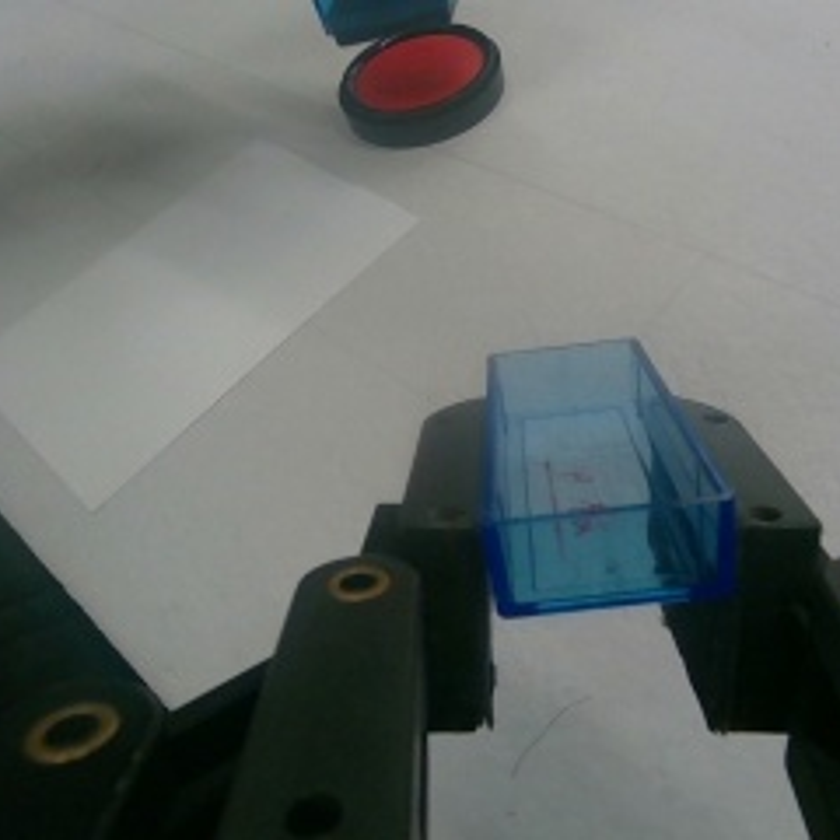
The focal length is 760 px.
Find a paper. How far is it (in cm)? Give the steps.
Pixel: (145, 341)
Opposite edges: (29, 437), (324, 173)
Size in pixels = √((324 - 29)² + (437 - 173)²) = 396 px
Real size ≈ 14.5 cm
Distance = focal length · real size / size in pixels = 760 · 14.5 / 396 = 27.8 cm
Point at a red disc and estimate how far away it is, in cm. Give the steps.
Pixel: (421, 68)
Opposite edges: (353, 85), (484, 59)
Size in pixels = √((484 - 353)² + (85 - 59)²) = 134 px
Real size ≈ 5.6 cm
Distance = focal length · real size / size in pixels = 760 · 5.6 / 134 = 31.8 cm
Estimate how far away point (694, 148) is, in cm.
27.3
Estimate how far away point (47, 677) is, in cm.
20.9
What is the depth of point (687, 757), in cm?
16.3
